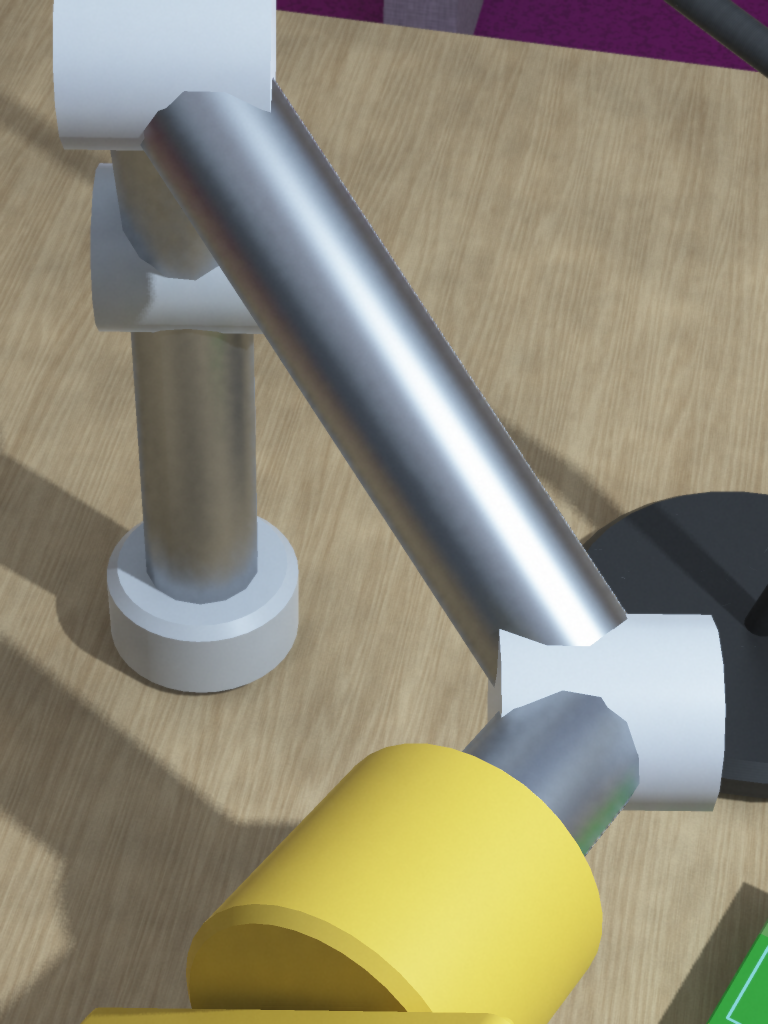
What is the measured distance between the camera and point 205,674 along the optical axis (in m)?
0.812

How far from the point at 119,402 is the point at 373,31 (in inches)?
11.81

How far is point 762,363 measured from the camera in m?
0.964

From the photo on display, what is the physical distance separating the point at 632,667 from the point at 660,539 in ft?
0.926

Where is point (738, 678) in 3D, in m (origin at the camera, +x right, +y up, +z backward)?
(0.126, -0.059, -0.812)

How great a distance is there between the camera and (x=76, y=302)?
981mm

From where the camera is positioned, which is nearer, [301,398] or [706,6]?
[706,6]

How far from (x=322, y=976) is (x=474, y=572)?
0.446 feet

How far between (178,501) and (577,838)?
25.9 centimetres

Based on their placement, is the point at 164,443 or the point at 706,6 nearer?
the point at 706,6

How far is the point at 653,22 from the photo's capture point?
107.39 inches

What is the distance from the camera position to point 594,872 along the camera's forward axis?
2.531ft

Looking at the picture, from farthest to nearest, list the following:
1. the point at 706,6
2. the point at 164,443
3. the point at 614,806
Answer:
the point at 164,443 > the point at 706,6 > the point at 614,806

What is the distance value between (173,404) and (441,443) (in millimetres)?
173

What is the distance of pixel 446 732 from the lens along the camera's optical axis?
81.4 centimetres

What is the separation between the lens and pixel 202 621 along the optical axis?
0.802 m

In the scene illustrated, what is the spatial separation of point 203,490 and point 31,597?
0.119m

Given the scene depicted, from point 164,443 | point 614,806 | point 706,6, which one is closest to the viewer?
point 614,806

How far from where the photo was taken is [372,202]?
3.403ft

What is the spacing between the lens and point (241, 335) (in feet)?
2.403

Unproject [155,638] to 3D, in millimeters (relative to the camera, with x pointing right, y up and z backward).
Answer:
(-81, -45, -804)

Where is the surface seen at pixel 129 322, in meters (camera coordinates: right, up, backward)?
(-0.079, 0.059, -0.712)

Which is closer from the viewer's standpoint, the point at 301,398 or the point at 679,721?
the point at 679,721
